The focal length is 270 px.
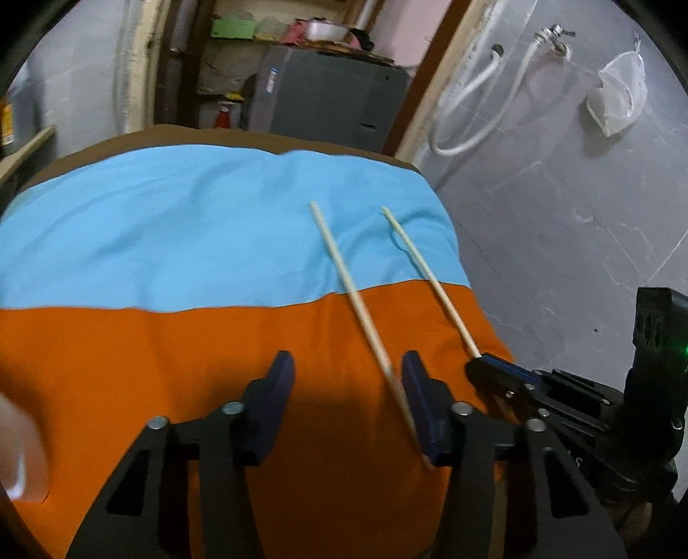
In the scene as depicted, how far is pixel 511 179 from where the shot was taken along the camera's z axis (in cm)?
51.2

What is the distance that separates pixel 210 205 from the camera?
0.522ft

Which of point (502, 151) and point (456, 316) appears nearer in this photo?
point (456, 316)

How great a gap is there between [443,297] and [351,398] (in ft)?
0.35

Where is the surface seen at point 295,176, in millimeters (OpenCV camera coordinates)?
(-41, -92, 198)

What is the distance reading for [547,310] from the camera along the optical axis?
464mm

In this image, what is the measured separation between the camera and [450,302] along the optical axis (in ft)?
0.62

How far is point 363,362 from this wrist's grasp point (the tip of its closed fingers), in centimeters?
1.5

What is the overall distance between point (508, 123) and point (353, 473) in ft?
2.46

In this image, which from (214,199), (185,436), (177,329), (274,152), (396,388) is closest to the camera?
(185,436)

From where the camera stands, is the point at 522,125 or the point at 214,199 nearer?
the point at 214,199

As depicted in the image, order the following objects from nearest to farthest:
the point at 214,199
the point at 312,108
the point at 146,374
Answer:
the point at 146,374 < the point at 214,199 < the point at 312,108

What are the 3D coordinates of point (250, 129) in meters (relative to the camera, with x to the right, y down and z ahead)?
(-0.444, -0.749, 1.011)

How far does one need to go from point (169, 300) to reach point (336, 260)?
10.6 cm

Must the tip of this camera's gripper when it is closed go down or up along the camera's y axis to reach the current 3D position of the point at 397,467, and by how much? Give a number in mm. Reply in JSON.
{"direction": "down", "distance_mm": 53}

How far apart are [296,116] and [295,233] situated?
840 mm

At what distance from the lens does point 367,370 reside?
13.9 centimetres

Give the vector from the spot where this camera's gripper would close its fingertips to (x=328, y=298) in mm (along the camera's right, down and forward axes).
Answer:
(-10, -30, 27)

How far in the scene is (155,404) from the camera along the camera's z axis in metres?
0.09

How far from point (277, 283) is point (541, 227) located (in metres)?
0.58

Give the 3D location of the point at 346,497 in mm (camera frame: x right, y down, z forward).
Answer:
(0, 93, 92)

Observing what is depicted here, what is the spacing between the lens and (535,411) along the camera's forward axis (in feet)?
0.34

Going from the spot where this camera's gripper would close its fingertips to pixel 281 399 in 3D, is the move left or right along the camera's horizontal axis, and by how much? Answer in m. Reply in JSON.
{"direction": "left", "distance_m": 0.025}

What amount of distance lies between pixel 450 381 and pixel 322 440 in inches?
3.58

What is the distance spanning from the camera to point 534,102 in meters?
0.39

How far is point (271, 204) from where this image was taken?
179mm
